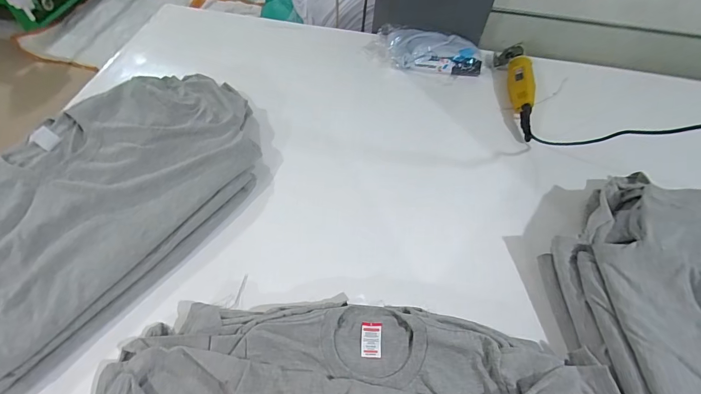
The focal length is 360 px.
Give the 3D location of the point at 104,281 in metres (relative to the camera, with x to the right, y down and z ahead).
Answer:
(-0.379, 0.130, 0.561)

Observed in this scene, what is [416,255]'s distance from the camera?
71.2 cm

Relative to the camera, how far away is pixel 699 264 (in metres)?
0.558

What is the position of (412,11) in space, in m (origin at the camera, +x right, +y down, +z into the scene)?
(0.180, -0.536, 1.049)

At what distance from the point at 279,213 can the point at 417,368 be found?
1.217 ft

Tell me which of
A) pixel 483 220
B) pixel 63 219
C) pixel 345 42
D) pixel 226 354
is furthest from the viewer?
pixel 345 42

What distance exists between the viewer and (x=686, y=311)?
54.0 centimetres

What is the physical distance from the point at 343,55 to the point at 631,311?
891 mm

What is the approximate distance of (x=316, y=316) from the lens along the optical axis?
1.814 feet

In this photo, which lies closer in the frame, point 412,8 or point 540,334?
point 540,334

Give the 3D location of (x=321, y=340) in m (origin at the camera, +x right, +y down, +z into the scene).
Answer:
(-0.044, 0.216, 0.546)

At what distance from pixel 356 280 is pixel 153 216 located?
37.9cm

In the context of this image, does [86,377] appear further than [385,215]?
No

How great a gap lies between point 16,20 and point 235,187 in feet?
7.823

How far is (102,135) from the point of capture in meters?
0.666

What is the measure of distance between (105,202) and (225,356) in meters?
0.340

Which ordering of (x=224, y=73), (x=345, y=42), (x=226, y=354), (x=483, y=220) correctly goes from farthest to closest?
1. (x=345, y=42)
2. (x=224, y=73)
3. (x=483, y=220)
4. (x=226, y=354)

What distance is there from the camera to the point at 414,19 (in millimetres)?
1061

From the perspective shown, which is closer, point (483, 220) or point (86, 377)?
point (86, 377)

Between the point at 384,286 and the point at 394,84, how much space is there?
0.560m

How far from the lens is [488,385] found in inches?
20.74

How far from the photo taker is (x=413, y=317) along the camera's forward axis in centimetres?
56.4

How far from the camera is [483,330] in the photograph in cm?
56.0
